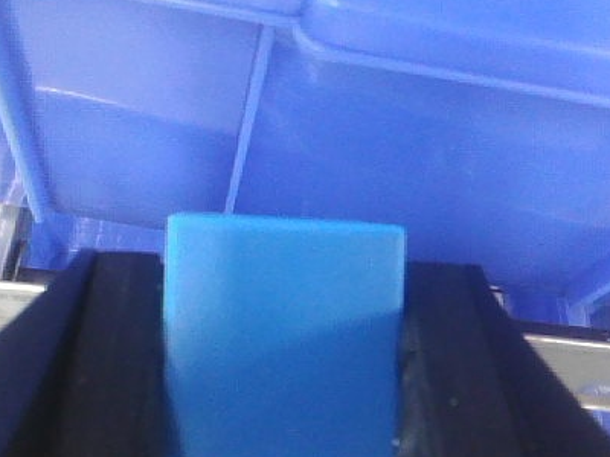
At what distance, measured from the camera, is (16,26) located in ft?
0.58

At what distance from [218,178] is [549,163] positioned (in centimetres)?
10.0

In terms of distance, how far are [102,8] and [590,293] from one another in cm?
21.0

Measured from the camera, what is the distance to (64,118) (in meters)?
0.22

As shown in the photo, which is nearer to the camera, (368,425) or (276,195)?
(368,425)

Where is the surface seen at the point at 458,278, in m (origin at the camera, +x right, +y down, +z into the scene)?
(0.022, 0.007, 0.112)

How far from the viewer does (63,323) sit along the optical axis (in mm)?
93

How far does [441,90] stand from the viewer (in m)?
0.18

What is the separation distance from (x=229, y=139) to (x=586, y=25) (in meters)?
0.11

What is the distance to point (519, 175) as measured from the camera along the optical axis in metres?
0.22

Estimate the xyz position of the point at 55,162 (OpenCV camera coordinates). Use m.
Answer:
(-0.083, -0.022, 0.248)

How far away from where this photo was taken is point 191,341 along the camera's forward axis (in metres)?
0.10

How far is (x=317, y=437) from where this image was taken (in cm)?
10.8

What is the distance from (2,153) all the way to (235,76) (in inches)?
4.29

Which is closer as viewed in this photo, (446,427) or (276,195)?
(446,427)

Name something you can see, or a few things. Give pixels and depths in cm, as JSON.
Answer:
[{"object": "blue block", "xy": [284, 338], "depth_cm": 10.6}]

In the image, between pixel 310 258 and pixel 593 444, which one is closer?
pixel 593 444

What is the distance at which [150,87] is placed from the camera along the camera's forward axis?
0.20m
